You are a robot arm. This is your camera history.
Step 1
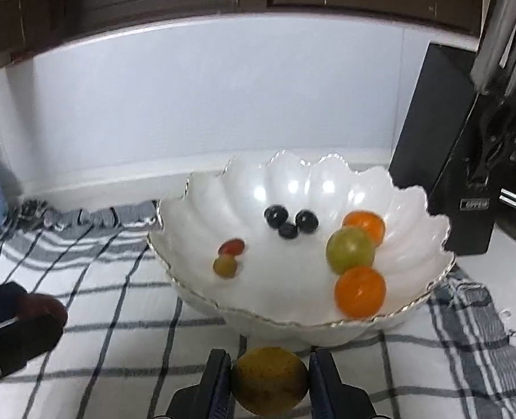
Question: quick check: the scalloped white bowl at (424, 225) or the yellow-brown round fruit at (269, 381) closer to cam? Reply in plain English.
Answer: In the comparison between the scalloped white bowl at (424, 225) and the yellow-brown round fruit at (269, 381), the closer to the camera is the yellow-brown round fruit.

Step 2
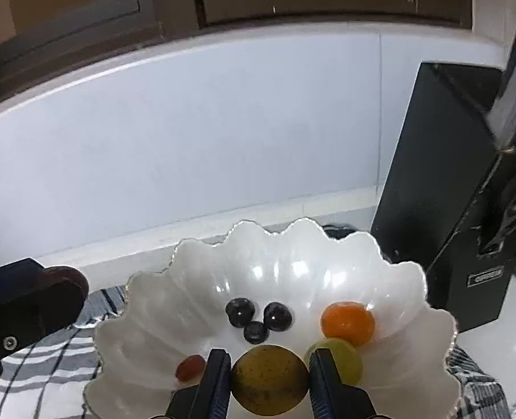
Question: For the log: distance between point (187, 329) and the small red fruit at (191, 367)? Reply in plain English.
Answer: As the crow flies, point (187, 329) to the small red fruit at (191, 367) is 4.5 centimeters.

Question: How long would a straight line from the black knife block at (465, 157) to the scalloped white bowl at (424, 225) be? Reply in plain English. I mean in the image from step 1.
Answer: The scalloped white bowl at (424, 225) lies at a distance from the black knife block at (465, 157) of about 8.6 centimeters.

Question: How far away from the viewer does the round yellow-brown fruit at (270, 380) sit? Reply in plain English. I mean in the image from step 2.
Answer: The picture puts the round yellow-brown fruit at (270, 380) at a depth of 10.5 centimeters.

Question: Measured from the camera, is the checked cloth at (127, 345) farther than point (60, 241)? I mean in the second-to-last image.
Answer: Nope.

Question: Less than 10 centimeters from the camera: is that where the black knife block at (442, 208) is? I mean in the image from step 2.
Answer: Nope.

